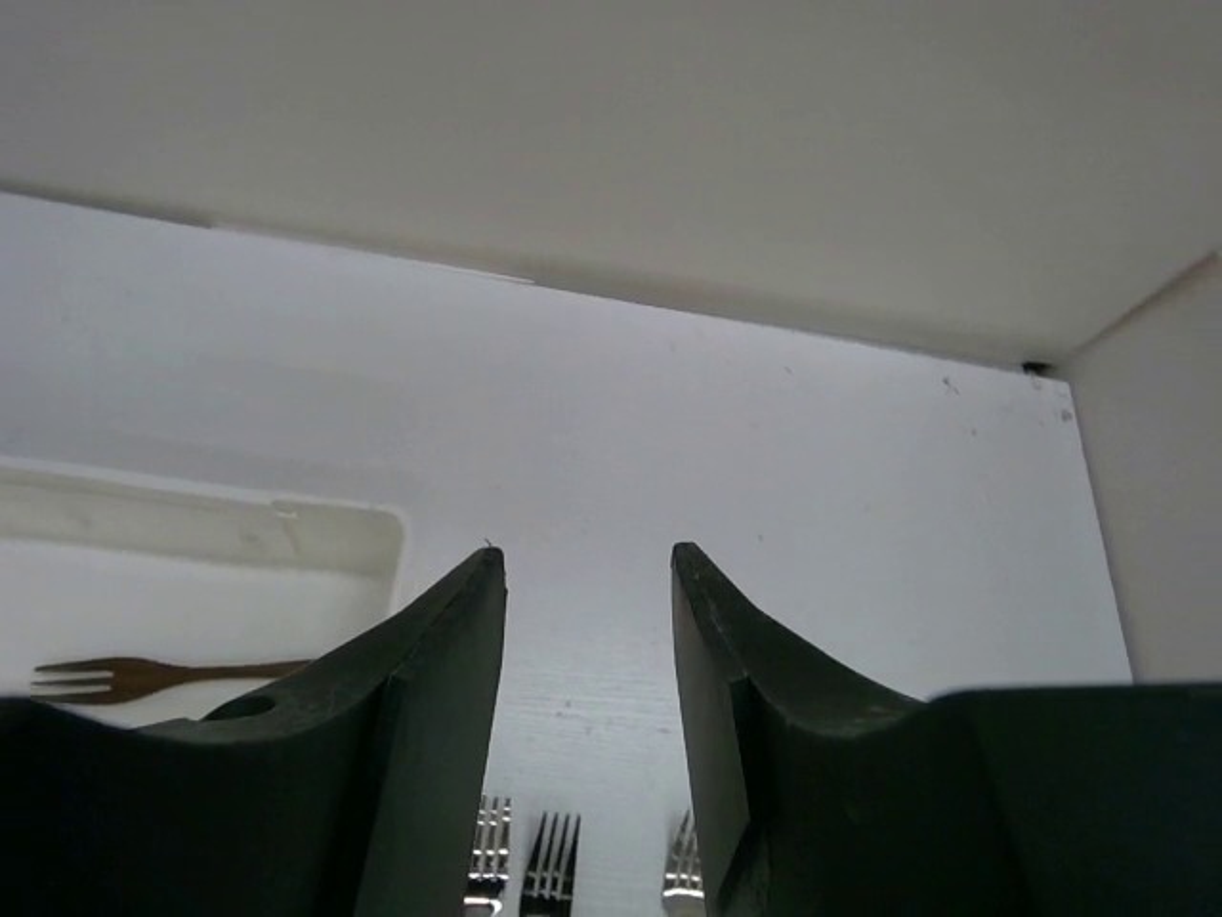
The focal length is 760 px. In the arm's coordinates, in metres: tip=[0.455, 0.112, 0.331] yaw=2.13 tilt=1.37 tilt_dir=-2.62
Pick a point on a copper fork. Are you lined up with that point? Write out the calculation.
Copper fork: pixel (117, 679)
Where the gripper would land, going straight down: (507, 758)
Error right in the image ≈ -0.203 m
Error up in the image ≈ 0.032 m
Image right, in the arm's axes = (cos(yaw), sin(yaw)) = (cos(2.13), sin(2.13)) = (-0.531, 0.848)
Image up, in the arm's axes = (-sin(yaw), cos(yaw)) = (-0.848, -0.531)
Move = error right × image right + error up × image up = -0.203 × (-0.531, 0.848) + 0.032 × (-0.848, -0.531) = (0.081, -0.189) m
Target = tip + move = (0.455, 0.112) + (0.081, -0.189) = (0.536, -0.077) m
Distance to move = √(0.081² + (-0.189)²) = 0.206 m
Lined up (within 0.02 m)? 0.206 ≥ 0.02, so no
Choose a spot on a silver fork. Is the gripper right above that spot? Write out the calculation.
Silver fork: pixel (680, 879)
Where the gripper would land, going straight down: (507, 758)
Error right in the image ≈ 0.095 m
Error up in the image ≈ -0.059 m
Image right, in the arm's axes = (cos(yaw), sin(yaw)) = (cos(2.13), sin(2.13)) = (-0.531, 0.848)
Image up, in the arm's axes = (-sin(yaw), cos(yaw)) = (-0.848, -0.531)
Move = error right × image right + error up × image up = 0.095 × (-0.531, 0.848) + (-0.059) × (-0.848, -0.531) = (0.000, 0.112) m
Target = tip + move = (0.455, 0.112) + (0.000, 0.112) = (0.455, 0.224) m
Distance to move = √(0.000² + 0.112²) = 0.112 m
Lined up (within 0.02 m)? 0.112 ≥ 0.02, so no
